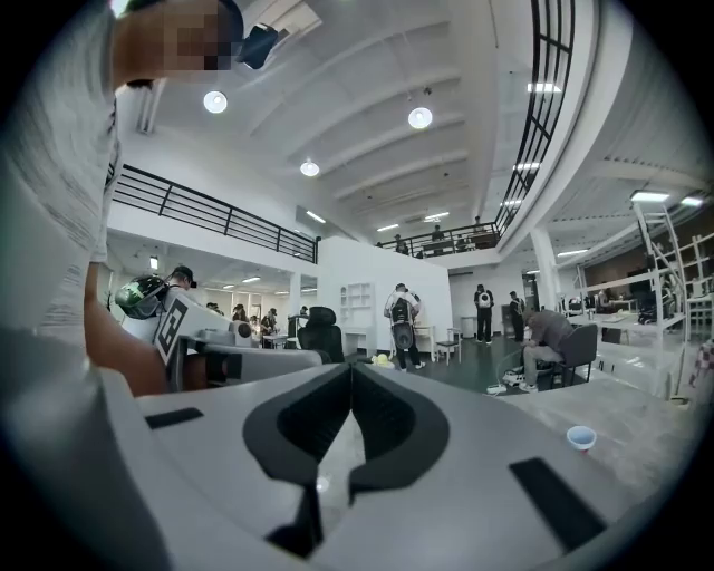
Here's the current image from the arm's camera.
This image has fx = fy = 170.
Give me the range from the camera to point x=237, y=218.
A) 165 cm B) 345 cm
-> B
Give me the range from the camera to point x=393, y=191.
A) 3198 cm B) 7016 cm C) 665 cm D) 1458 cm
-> C
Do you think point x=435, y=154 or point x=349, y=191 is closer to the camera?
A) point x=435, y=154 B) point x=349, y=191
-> A
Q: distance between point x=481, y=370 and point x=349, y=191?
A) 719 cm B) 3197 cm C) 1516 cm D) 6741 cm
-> A
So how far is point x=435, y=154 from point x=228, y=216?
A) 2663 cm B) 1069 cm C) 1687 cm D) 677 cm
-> D
